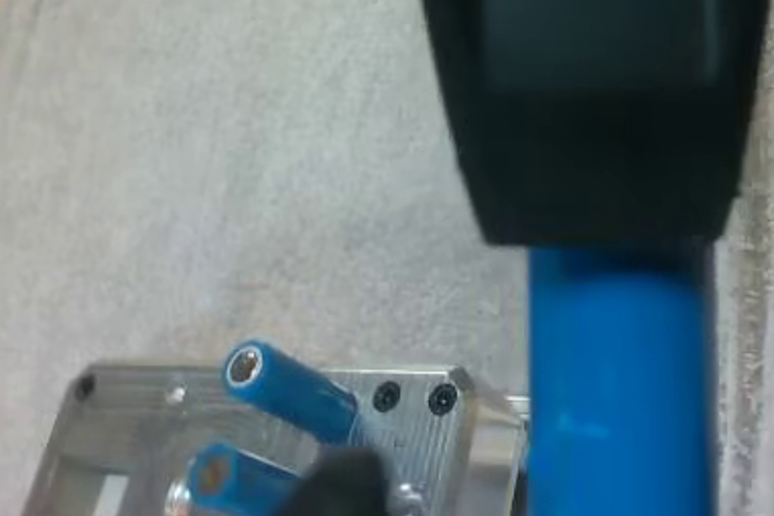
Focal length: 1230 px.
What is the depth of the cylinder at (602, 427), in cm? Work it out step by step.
Physical span: about 1.7 cm
Edge pixels: (531, 427), (714, 427)
Span in the image = 714 - 531 = 183 px
Distance from the camera = focal length * physical span / span in the image = 1230 * 1.7 / 183 = 11.4 cm
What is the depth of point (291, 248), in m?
0.539
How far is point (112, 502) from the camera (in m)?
0.439
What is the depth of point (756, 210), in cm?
43.9
